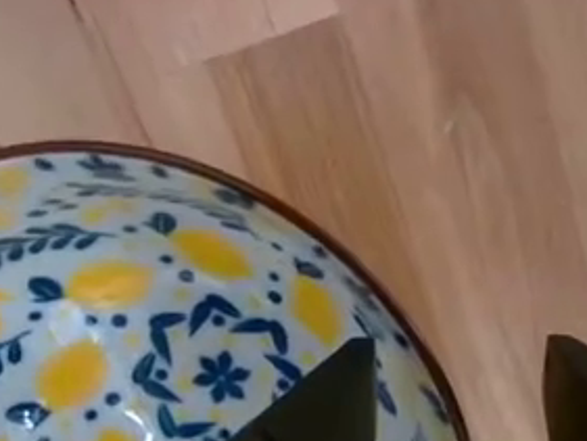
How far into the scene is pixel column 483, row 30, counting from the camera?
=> 13.8 cm.
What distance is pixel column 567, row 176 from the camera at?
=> 14.0 cm.
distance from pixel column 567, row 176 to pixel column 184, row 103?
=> 8.6 cm.
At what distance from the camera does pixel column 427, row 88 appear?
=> 14.4 cm.
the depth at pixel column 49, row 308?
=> 15.4 cm.
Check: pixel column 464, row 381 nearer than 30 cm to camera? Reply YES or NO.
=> YES.
